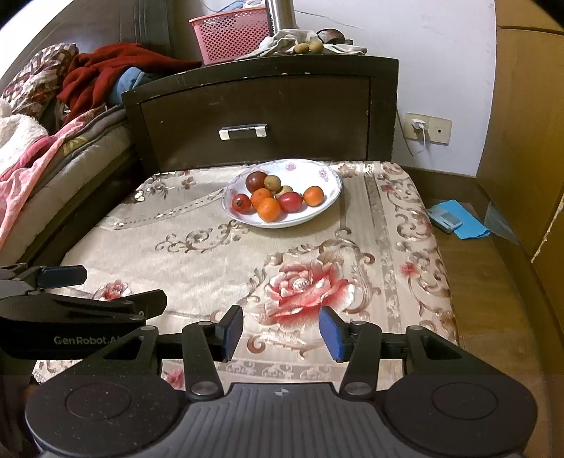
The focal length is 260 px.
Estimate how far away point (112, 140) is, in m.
0.441
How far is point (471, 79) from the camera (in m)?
0.534
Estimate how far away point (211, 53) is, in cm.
50.5
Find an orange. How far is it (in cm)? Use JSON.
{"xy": [269, 209], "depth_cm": 34.8}
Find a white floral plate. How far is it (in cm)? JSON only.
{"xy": [300, 174], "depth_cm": 43.1}
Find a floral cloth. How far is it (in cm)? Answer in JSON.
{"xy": [367, 260], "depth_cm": 29.9}
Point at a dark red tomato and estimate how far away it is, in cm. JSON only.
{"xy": [290, 201], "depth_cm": 36.0}
